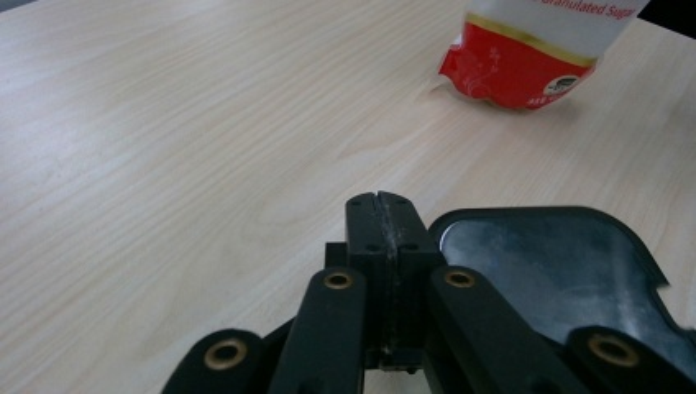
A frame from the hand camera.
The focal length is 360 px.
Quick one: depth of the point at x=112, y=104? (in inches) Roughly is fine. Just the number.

10

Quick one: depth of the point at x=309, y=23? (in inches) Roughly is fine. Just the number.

13

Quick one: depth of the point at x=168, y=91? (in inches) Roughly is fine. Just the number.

11

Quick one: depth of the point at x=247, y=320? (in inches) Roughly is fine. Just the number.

7

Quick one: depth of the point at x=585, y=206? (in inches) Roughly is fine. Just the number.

9

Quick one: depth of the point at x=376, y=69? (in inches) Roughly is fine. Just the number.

12

